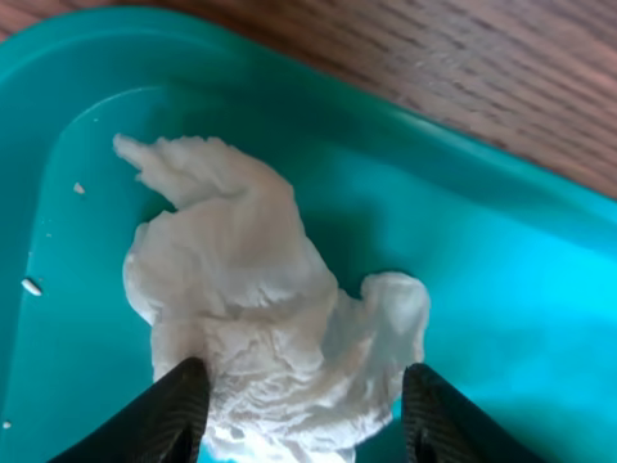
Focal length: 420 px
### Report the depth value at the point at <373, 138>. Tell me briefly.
In camera coordinates, the point at <373, 138> has a depth of 9.1cm.

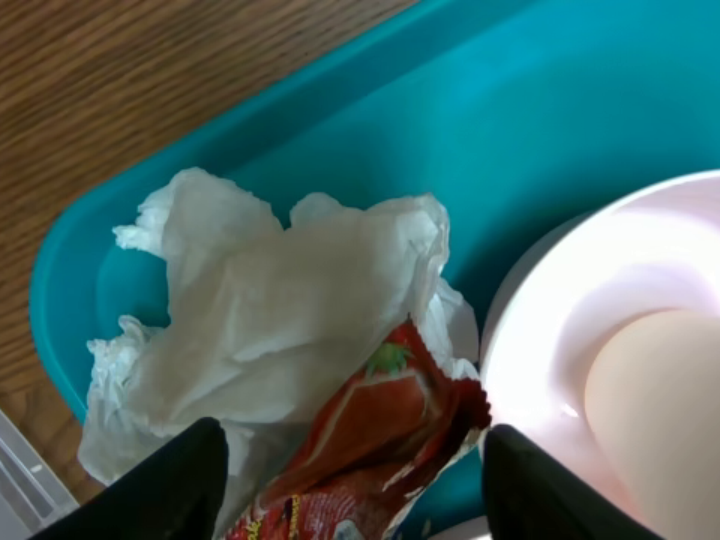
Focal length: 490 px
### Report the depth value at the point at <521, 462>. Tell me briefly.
In camera coordinates, the point at <521, 462> has a depth of 7.6cm.

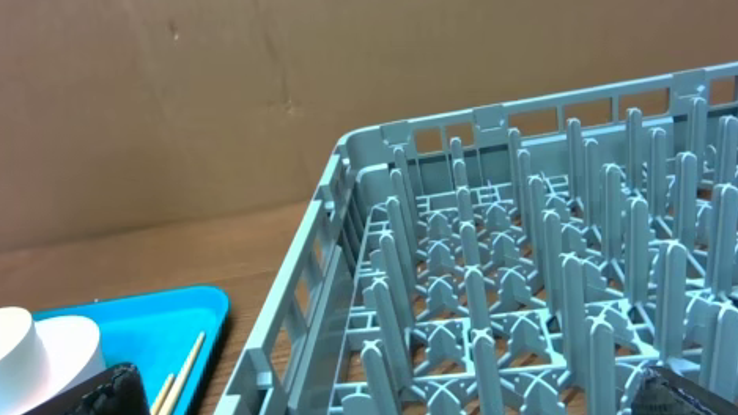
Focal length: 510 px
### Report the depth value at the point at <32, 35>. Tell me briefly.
In camera coordinates, the point at <32, 35> has a depth of 57.8cm.

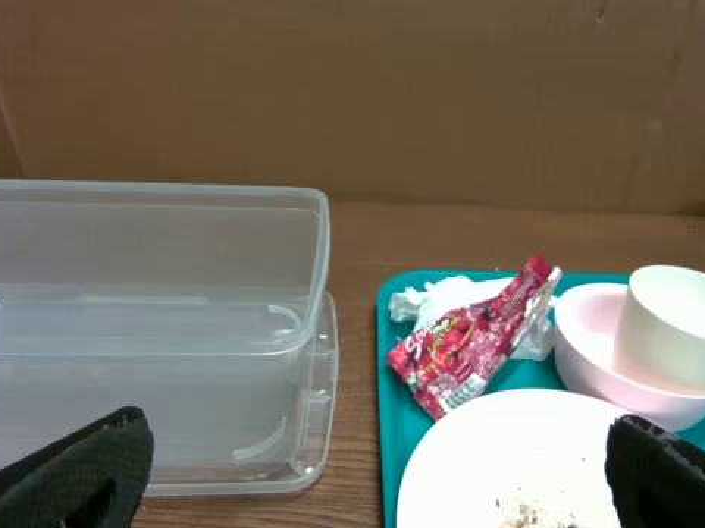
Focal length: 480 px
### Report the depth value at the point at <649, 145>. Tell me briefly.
In camera coordinates, the point at <649, 145> has a depth of 56.4cm.

